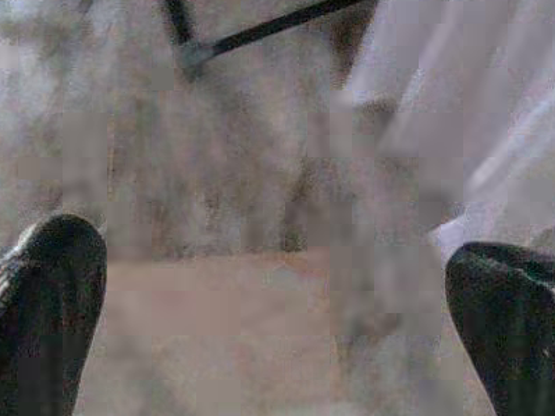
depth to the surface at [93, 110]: 0.919 meters.
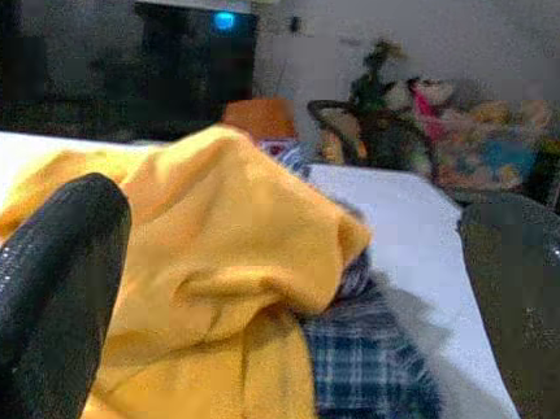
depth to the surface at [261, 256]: 0.261 meters.
